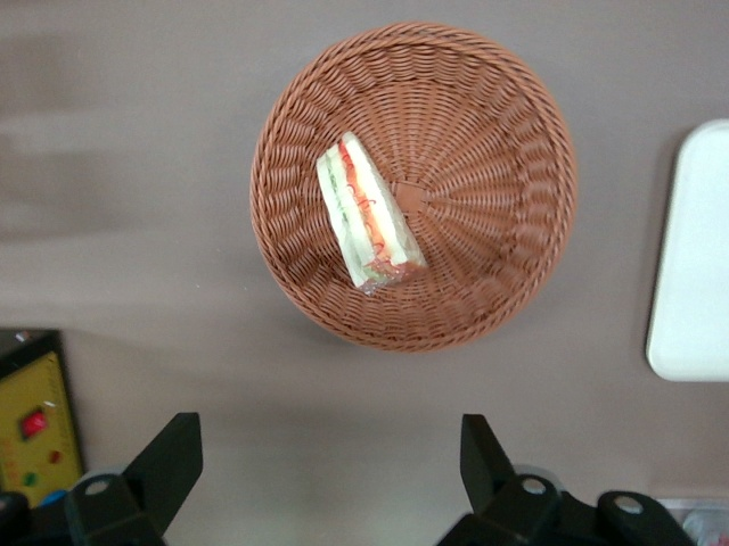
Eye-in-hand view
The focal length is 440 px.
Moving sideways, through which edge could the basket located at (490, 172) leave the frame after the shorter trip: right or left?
right
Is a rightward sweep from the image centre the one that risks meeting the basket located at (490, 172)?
yes
